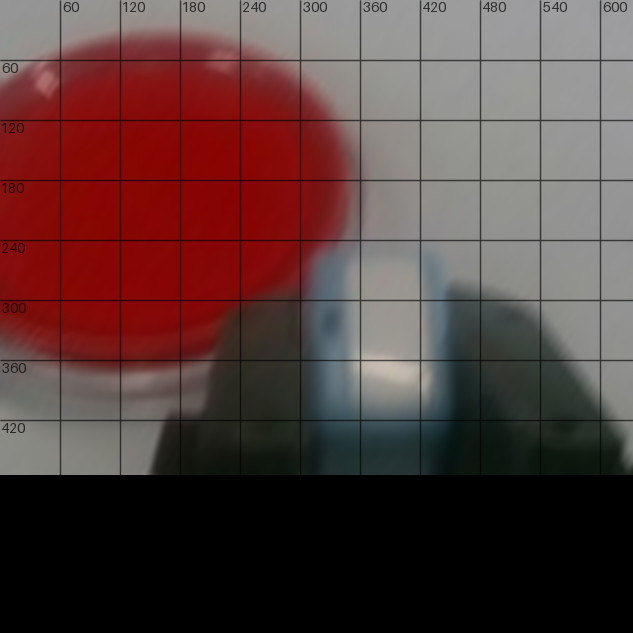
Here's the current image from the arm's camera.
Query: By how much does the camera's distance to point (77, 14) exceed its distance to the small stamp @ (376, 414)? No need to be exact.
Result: That's about 0.13 meters.
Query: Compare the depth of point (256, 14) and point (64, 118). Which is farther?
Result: Point (256, 14) is further away.
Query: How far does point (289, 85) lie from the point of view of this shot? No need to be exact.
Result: The camera is 0.18 meters from point (289, 85).
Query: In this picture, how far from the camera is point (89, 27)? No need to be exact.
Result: Depth: 0.21 meters.
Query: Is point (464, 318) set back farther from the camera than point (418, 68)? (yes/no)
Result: No
